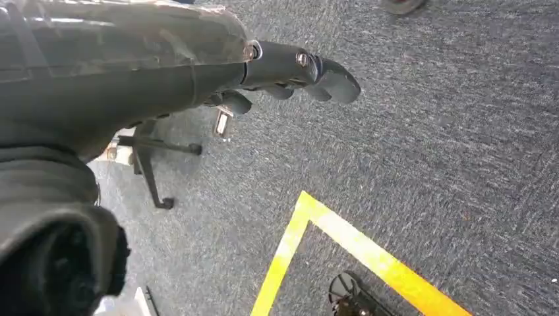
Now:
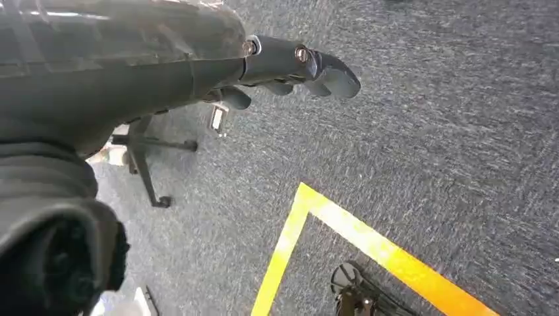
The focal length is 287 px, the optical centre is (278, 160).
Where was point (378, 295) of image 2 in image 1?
[375, 307]
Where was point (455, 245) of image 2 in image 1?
[452, 261]
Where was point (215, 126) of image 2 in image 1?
[219, 131]
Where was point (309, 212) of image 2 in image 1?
[309, 221]
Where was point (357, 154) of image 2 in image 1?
[358, 165]
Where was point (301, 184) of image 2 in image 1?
[302, 192]
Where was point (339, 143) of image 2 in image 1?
[341, 153]
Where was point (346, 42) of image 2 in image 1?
[351, 54]
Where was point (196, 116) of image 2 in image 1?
[201, 120]
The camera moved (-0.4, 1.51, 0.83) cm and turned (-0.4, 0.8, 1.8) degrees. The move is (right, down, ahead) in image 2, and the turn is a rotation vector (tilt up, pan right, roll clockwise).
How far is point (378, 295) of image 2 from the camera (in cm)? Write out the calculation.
In image 1: (375, 307)
Lens distortion: small
Without the rotation = (375, 307) rotated by (0.4, -0.8, -1.8) degrees = (375, 301)
Disparity in y = 301 − 295 = 6 px, too small to triangulate
Estimated depth ≈ 55.6 cm
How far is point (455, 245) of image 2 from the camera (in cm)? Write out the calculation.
In image 1: (452, 261)
Lens distortion: small
Without the rotation = (452, 261) rotated by (0.4, -0.8, -1.8) degrees = (449, 253)
Disparity in y = 253 − 245 = 8 px, too small to triangulate
Estimated depth ≈ 49.0 cm
